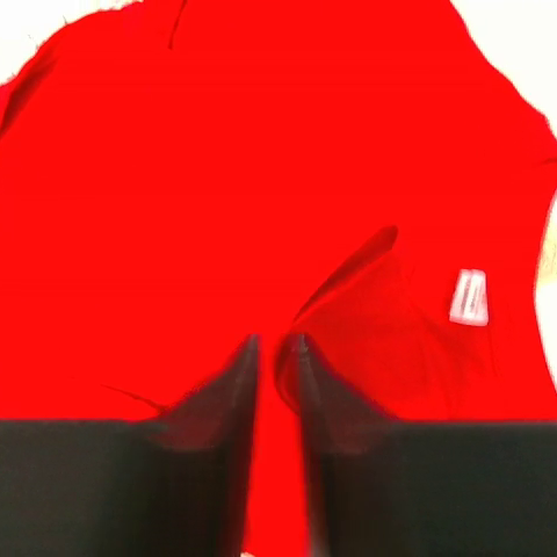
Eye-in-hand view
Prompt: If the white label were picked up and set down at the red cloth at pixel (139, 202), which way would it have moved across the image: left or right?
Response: left

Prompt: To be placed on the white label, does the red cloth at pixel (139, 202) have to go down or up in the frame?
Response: down

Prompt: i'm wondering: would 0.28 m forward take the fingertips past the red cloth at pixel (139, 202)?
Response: yes

